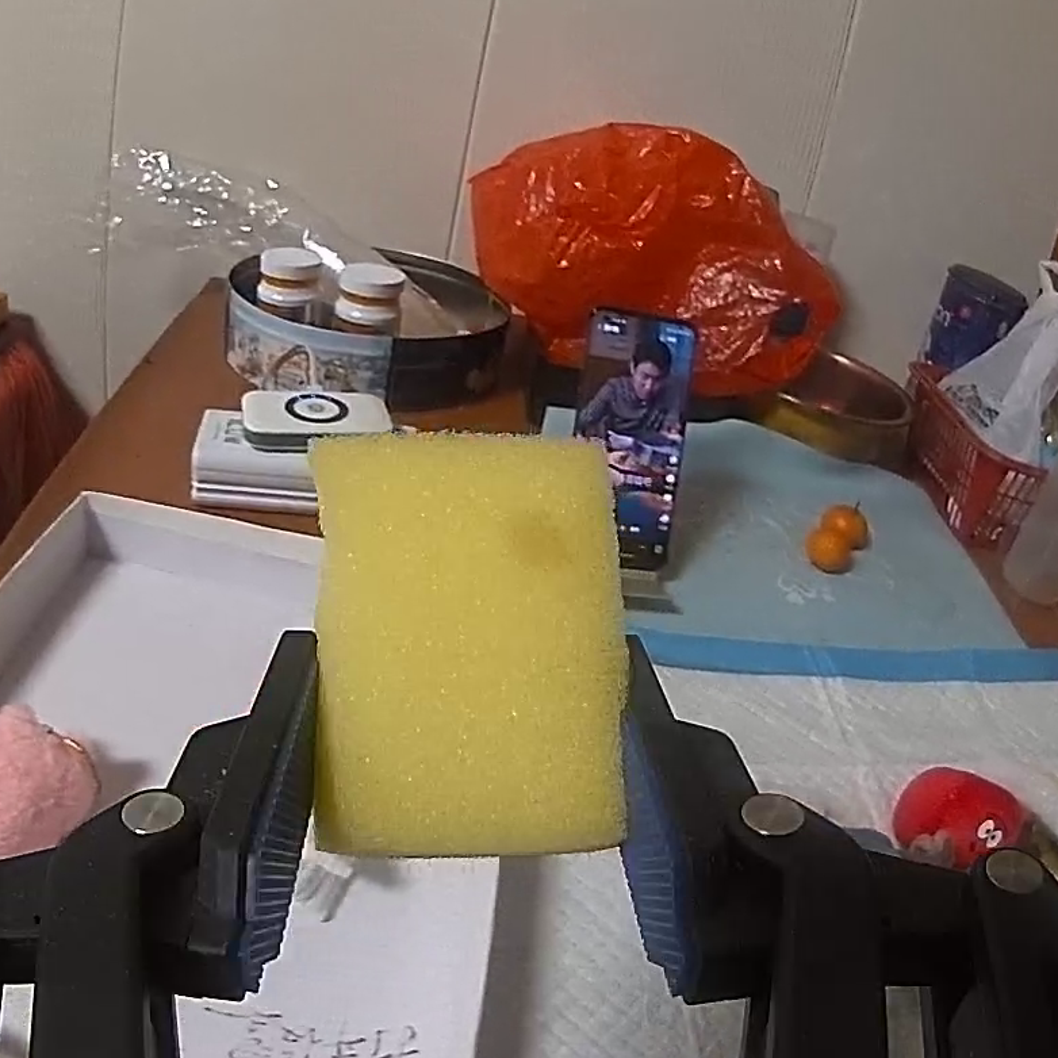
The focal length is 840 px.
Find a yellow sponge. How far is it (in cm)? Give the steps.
Position in the image: (470, 617)
Endpoints: (466, 435), (472, 854)
Size in pixels = √((472 − 466)² + (854 − 435)²) = 419 px
Physical size ≈ 5.5 cm
Distance from the camera = focal length × physical size / size in pixels = 840 × 5.5 / 419 = 11.0 cm
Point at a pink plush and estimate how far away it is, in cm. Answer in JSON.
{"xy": [11, 782], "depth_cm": 26.9}
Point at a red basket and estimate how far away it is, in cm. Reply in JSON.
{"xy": [981, 489], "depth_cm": 63.0}
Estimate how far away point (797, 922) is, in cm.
6.0
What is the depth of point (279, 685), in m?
0.099
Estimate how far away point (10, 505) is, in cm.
81.5
